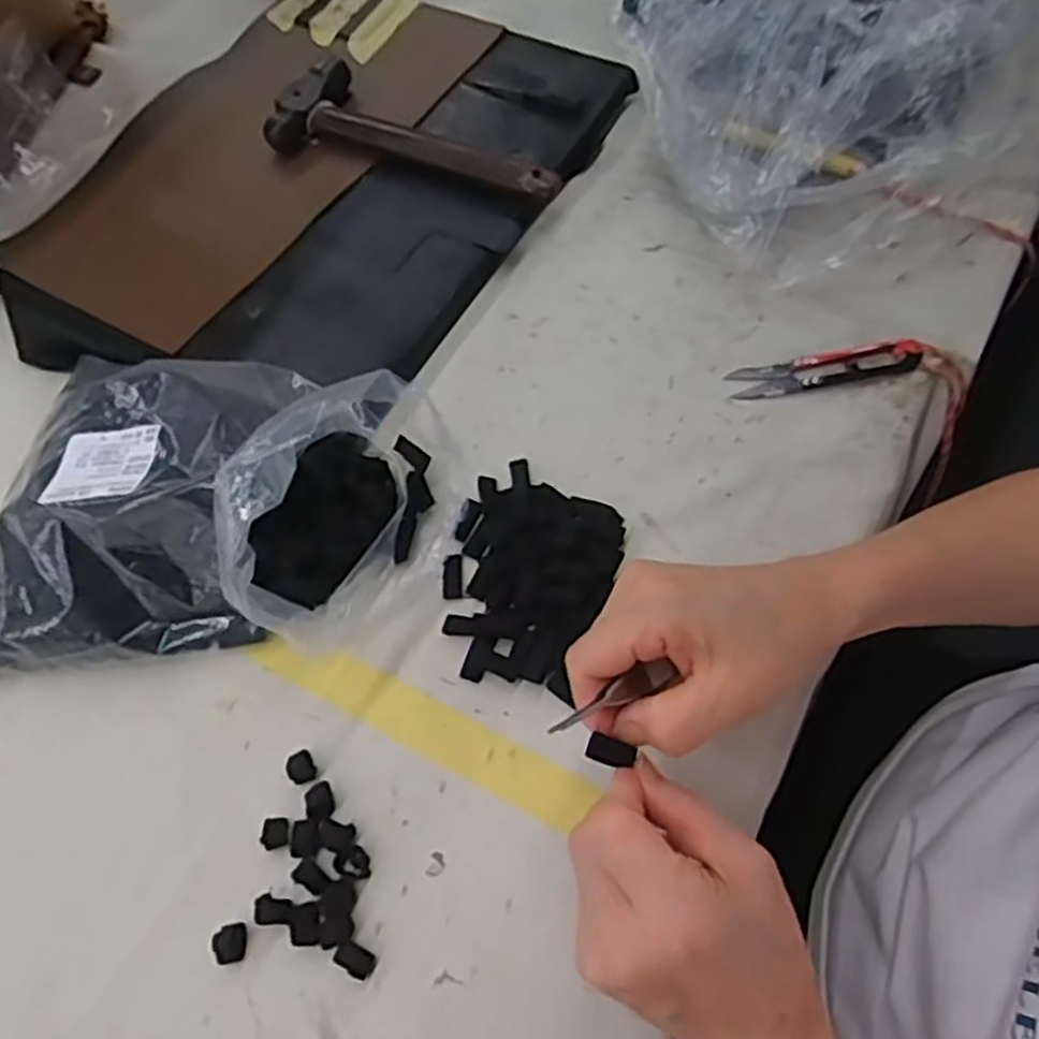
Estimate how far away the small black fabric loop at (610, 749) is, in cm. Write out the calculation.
Edges: (587, 743), (635, 761)
Physical span across the view ≈ 1.9 cm
Span in the image = √((635 - 587)² + (761 - 743)²) = 51 px
Focal length ≈ 810 px
Distance = focal length × physical span / span in the image = 810 × 1.9 / 51 = 30.2 cm
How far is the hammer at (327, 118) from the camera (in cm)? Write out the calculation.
Edges: (262, 128), (562, 182)
Physical span across the view ≈ 19.8 cm
Span in the image = √((562 - 262)² + (182 - 128)²) = 305 px
Distance = focal length × physical span / span in the image = 810 × 19.8 / 305 = 52.6 cm
